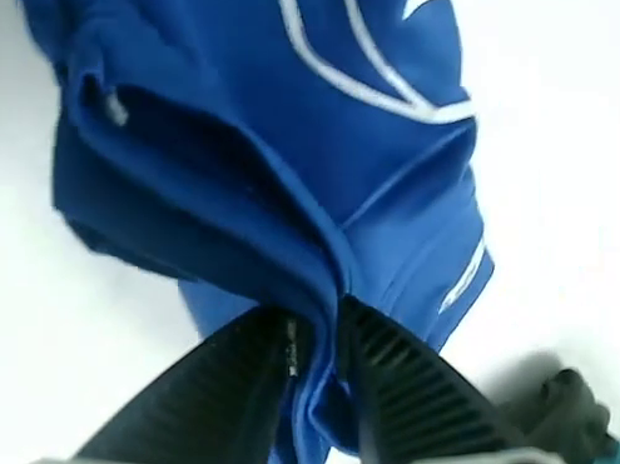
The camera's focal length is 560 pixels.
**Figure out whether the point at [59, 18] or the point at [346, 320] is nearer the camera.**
the point at [346, 320]

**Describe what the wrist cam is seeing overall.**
A blue piece of clothing with white trim is bunched up between dark gripper fingers at the bottom of the frame. The surface behind it is plain and white. A blurry dark object sits in the lower right corner.

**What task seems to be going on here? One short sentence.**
The gripper seems to be grasping or handling a garment, maybe to fold or move it.

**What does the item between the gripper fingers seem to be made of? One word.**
Fabric

